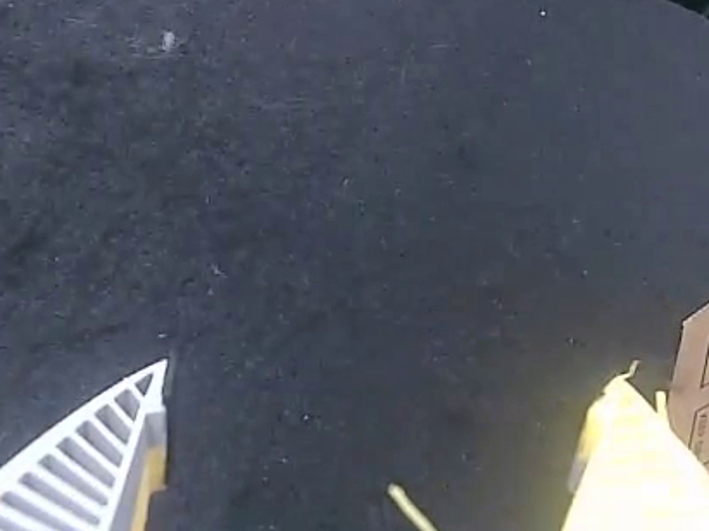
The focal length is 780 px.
The spot at (x=466, y=149) and the spot at (x=176, y=468): which one is nearer to the camera?
A) the spot at (x=176, y=468)
B) the spot at (x=466, y=149)
A)
Between the spot at (x=176, y=468) and the spot at (x=0, y=276), what's the distance?
A) 65mm
B) 32mm
A)
How far away from the viewer does the spot at (x=273, y=487) sit?
A) 55mm
B) 83mm
C) 188mm
D) 125mm
C)
What distance is the spot at (x=278, y=212) from the camera at?
A) 233mm
B) 2069mm
C) 999mm
D) 482mm
A)
I need to know which is nearer the camera, the spot at (x=509, y=366) or the spot at (x=0, y=276).
A) the spot at (x=0, y=276)
B) the spot at (x=509, y=366)
A)
